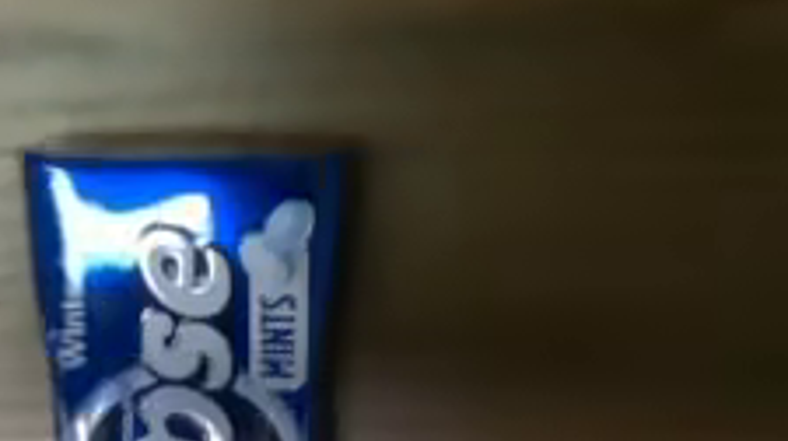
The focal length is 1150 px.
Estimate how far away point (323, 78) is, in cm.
15.4
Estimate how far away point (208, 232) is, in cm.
13.9
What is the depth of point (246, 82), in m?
0.15
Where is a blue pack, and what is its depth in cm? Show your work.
Pixel: (180, 229)
Edges: (56, 420), (322, 429)
Size in pixels = sqrt((322 - 56)^2 + (429 - 420)^2) = 266 px
Physical size ≈ 3.4 cm
Depth = focal length * physical size / size in pixels = 1150 * 3.4 / 266 = 14.7 cm
